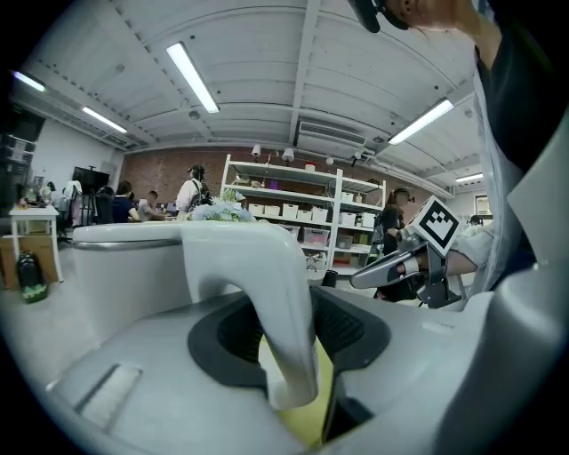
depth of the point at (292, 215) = 2.2 metres
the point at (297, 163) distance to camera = 2.7 metres
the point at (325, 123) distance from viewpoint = 2.0 metres
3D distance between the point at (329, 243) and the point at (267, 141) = 2.4 metres
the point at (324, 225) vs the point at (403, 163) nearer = the point at (324, 225)
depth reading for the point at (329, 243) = 2.2 metres
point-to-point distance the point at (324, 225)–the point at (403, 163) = 2.9 metres
